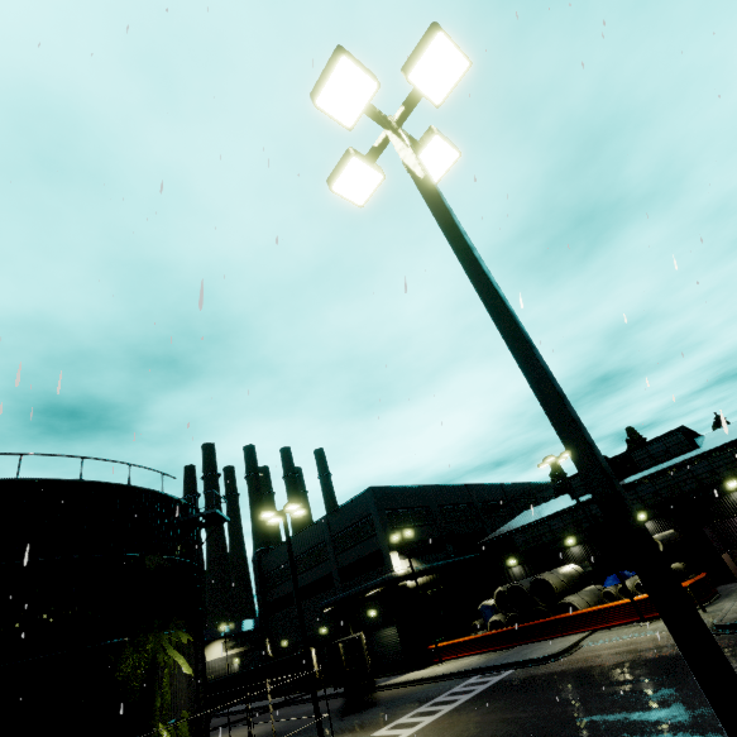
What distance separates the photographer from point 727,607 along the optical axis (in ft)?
63.7

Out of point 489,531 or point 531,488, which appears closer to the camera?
point 489,531

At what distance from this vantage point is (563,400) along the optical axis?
345 centimetres

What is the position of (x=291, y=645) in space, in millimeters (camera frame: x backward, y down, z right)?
(-45351, 31652, -8795)

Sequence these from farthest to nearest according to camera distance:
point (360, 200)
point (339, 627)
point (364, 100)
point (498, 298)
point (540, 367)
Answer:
point (339, 627)
point (360, 200)
point (364, 100)
point (498, 298)
point (540, 367)

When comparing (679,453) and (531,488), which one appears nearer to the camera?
(679,453)

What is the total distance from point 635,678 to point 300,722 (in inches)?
878

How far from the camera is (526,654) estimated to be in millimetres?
23637

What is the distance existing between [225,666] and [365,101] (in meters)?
80.0

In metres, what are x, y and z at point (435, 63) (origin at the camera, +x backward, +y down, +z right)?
(-5.36, -3.95, 0.87)

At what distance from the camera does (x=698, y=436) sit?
111 ft

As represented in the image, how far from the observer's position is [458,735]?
47.6 feet

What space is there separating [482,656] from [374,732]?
13512mm

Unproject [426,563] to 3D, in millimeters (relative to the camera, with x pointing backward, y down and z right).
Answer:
(-38423, 18685, 5586)

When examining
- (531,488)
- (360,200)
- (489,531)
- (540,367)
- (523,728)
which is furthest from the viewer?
(531,488)

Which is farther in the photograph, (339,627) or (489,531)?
(489,531)

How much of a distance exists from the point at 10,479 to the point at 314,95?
58.9 ft

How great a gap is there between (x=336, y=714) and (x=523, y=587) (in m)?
15.3

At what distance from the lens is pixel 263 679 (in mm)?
37449

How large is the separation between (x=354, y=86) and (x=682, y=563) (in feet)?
119

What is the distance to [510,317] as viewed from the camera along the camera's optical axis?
12.9 ft

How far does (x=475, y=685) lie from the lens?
2113 centimetres

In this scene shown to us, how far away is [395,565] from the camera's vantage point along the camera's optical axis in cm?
3562
